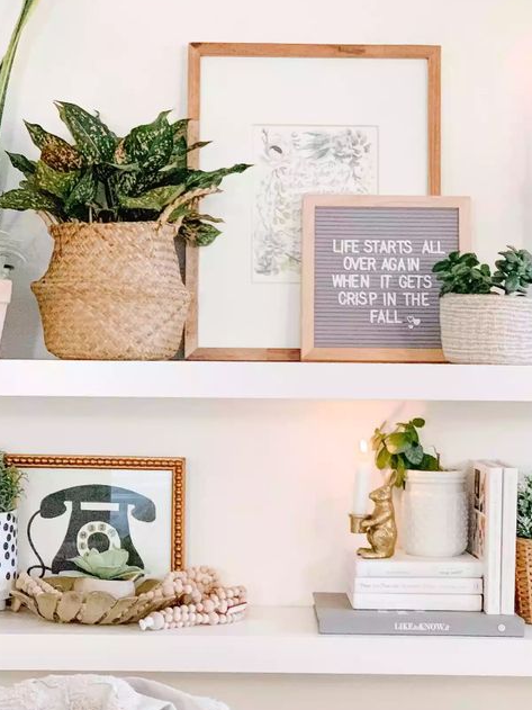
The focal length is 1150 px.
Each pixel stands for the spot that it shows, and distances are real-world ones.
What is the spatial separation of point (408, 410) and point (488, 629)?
1.34ft

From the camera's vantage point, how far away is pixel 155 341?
1782 millimetres

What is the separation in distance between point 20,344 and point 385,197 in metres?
0.66

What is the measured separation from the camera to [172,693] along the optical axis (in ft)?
4.81

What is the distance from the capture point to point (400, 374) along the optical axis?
1753 millimetres

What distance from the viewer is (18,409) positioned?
1967 millimetres

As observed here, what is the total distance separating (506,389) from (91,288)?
647 millimetres

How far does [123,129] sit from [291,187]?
30 centimetres

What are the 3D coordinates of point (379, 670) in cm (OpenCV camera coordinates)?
(17, 48, 174)

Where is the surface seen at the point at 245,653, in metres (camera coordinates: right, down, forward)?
(-0.03, 0.46, 1.75)

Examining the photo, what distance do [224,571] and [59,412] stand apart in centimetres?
39

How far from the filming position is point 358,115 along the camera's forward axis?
195 centimetres

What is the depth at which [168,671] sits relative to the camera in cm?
177

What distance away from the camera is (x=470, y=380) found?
1.74m

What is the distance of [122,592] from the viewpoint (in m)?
1.89

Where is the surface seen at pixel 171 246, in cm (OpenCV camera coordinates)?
(-15, -17, 180)

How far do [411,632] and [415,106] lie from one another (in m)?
0.87

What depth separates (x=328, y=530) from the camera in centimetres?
197
